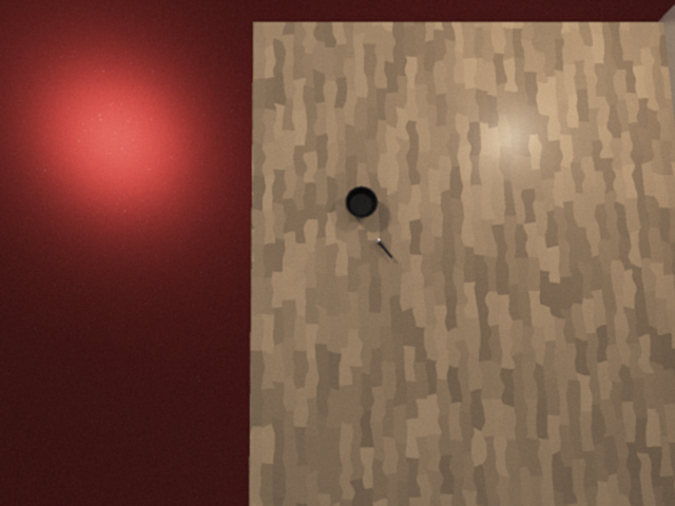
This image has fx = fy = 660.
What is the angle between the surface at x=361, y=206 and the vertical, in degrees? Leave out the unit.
90
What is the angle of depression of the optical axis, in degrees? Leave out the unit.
80
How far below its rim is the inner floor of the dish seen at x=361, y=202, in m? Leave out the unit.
0.017
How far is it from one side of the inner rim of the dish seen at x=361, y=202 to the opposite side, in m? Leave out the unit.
0.050
